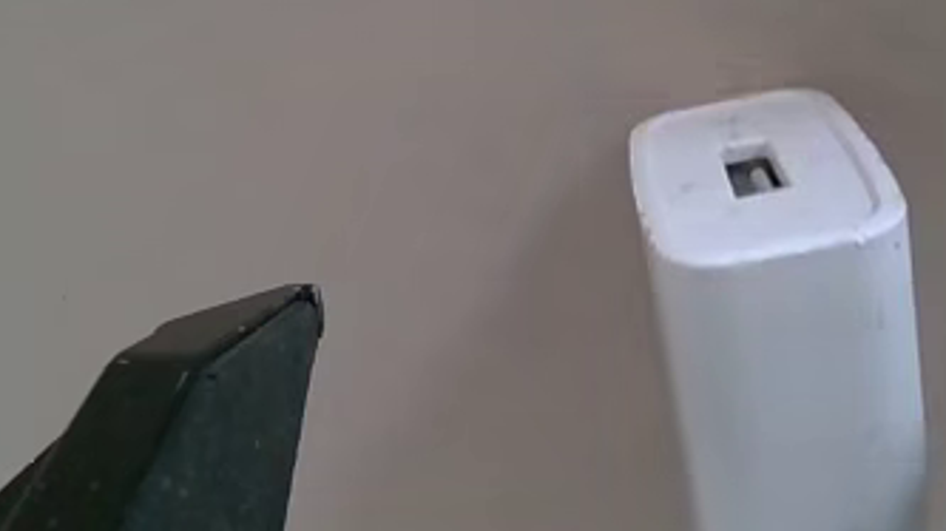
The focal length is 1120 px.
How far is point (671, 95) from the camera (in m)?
0.136
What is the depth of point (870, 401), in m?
0.102
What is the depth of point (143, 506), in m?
0.066
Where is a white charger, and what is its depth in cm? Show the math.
Pixel: (771, 208)
Opposite edges: (675, 395), (915, 350)
Size in pixels = √((915 - 675)² + (395 - 350)²) = 244 px
Real size ≈ 2.2 cm
Distance from the camera = focal length × real size / size in pixels = 1120 × 2.2 / 244 = 10.1 cm
